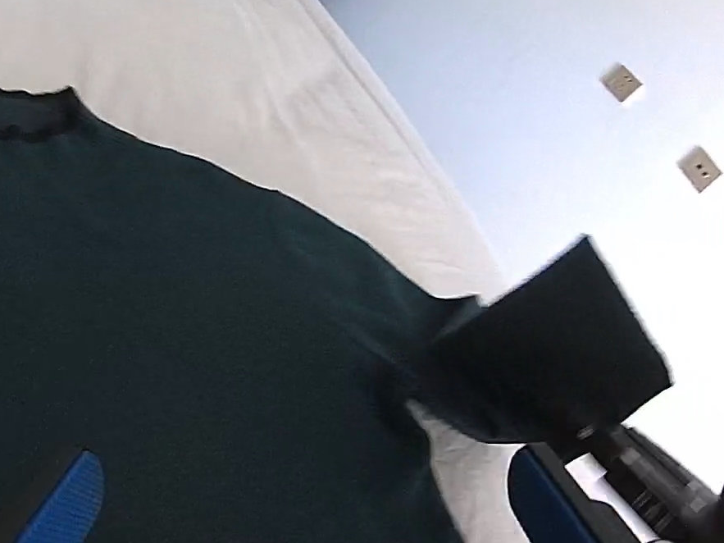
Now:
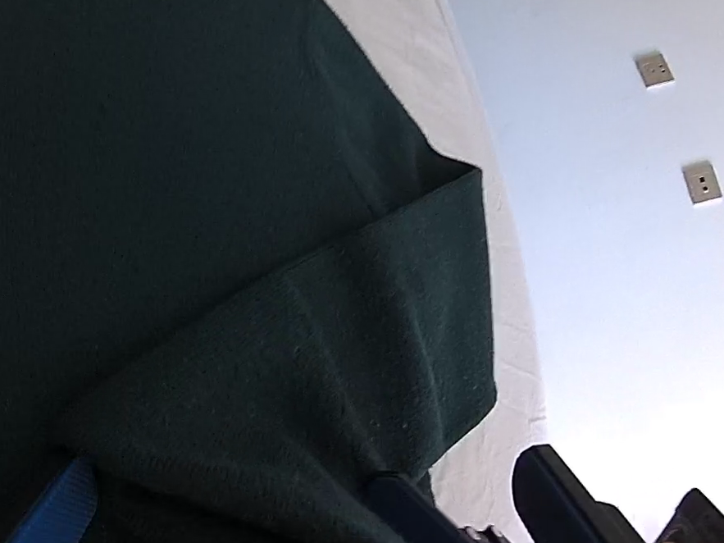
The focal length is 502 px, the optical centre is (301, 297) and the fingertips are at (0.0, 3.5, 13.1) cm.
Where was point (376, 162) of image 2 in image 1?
[366, 306]
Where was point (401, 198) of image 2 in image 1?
[401, 336]
